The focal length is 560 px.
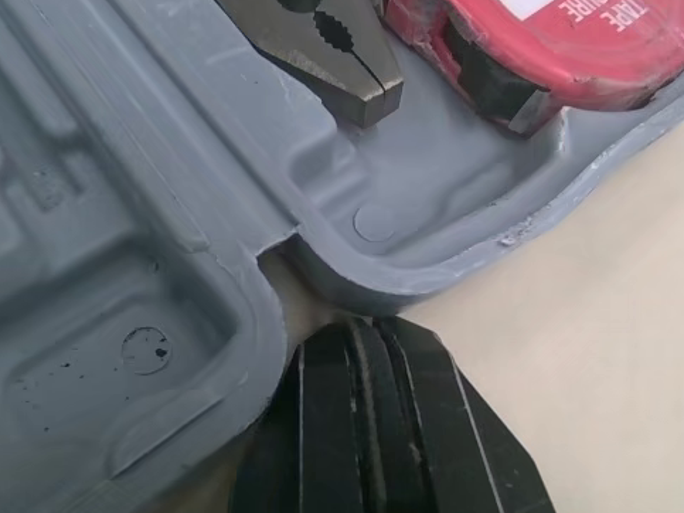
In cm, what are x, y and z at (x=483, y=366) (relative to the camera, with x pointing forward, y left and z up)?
(10.1, -2.6, -2.0)

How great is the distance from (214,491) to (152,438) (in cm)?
1.9

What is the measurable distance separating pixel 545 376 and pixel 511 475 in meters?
0.047

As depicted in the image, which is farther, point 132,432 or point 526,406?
point 526,406

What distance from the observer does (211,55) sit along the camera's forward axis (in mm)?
100

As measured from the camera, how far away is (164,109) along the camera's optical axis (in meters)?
0.092

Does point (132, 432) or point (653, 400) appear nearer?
point (132, 432)

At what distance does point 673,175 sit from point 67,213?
0.405ft

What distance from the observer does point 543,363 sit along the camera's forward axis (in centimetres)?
10.4

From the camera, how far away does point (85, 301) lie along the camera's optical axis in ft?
0.285

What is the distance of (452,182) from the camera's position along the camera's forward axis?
11.1 centimetres

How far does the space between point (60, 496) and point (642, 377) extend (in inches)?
3.97

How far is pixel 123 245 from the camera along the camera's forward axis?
87mm

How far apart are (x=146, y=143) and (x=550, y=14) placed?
0.082 meters

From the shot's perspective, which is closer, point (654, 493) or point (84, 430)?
point (84, 430)

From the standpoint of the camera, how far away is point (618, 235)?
4.59 inches

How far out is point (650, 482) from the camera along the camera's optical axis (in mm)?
98

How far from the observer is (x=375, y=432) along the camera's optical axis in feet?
0.207

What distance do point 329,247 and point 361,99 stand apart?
1.37 inches

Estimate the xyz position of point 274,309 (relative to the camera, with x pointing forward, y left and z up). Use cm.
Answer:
(7.8, 1.0, -0.8)

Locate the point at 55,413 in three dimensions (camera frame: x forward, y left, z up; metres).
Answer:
(0.078, 0.041, -0.023)
